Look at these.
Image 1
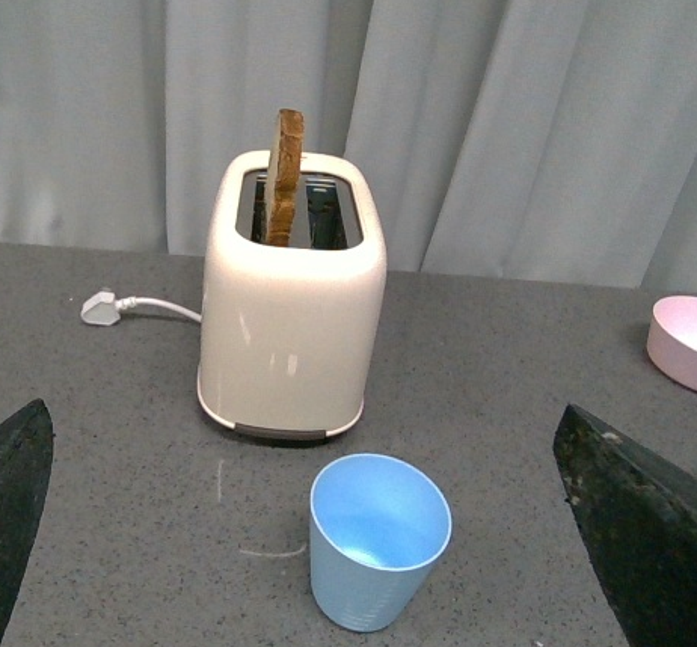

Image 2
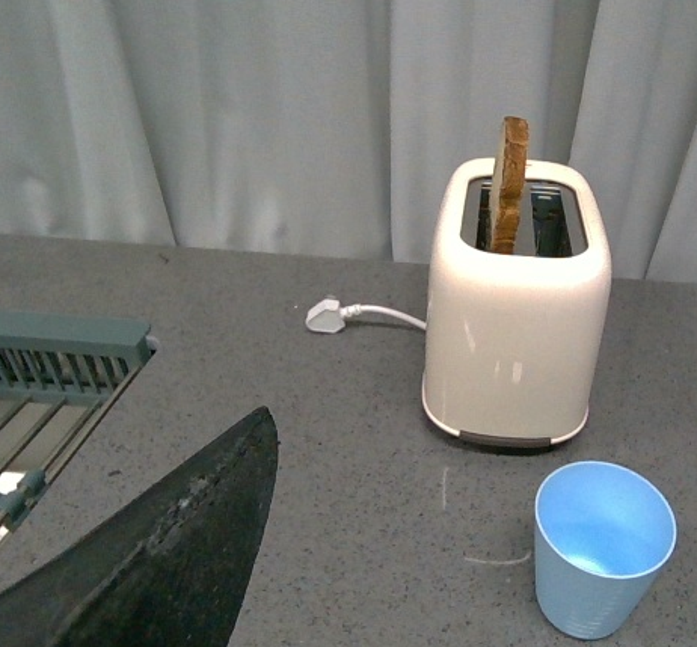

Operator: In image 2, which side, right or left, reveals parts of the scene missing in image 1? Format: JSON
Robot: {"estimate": "left"}
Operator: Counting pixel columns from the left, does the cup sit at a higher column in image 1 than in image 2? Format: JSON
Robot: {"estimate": "no"}
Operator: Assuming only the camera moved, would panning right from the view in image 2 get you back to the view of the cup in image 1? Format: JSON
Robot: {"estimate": "yes"}
